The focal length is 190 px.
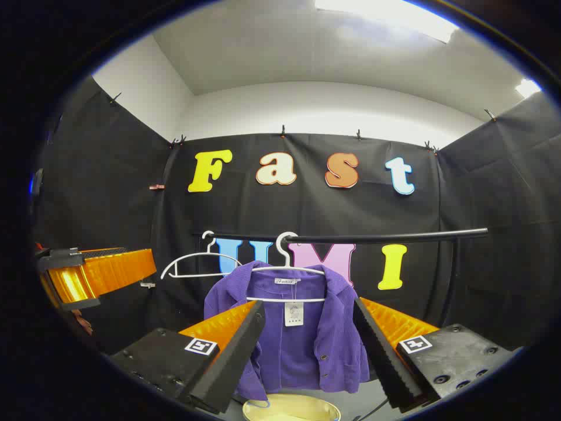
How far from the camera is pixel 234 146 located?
1.07 metres

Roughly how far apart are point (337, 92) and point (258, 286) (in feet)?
6.36

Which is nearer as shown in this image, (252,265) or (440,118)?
(252,265)

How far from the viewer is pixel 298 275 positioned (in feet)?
1.39

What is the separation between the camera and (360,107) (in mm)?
1367

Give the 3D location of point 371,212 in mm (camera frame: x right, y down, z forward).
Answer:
(470, 10, 889)

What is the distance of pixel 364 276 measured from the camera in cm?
79.4

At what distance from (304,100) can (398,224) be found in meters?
1.44

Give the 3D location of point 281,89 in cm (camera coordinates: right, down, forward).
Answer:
(-4.0, -138.5, 151.6)

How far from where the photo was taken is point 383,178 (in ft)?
3.08

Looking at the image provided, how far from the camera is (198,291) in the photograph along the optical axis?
0.95 meters

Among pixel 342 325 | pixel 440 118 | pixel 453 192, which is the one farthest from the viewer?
pixel 440 118

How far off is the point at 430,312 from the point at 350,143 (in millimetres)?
1238

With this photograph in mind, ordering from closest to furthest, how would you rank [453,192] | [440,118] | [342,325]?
1. [342,325]
2. [453,192]
3. [440,118]

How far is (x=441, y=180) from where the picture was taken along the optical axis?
0.90 meters

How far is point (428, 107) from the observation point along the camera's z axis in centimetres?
133.9

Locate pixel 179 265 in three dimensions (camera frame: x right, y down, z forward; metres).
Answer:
(-0.614, 0.359, 0.948)

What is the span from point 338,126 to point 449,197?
103.3 cm

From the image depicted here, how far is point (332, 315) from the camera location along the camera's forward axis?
0.35 metres

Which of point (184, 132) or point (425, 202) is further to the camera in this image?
point (184, 132)

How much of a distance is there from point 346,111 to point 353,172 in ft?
2.82

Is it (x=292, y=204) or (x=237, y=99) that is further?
(x=237, y=99)

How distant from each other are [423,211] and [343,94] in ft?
4.77
